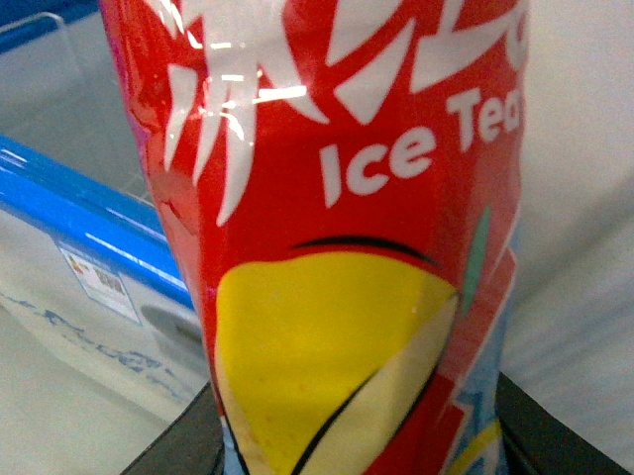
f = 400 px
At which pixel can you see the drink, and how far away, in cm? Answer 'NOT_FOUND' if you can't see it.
(337, 198), 6.0 centimeters
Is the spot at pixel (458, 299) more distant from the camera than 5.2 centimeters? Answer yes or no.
yes
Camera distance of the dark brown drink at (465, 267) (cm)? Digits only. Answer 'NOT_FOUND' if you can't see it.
NOT_FOUND
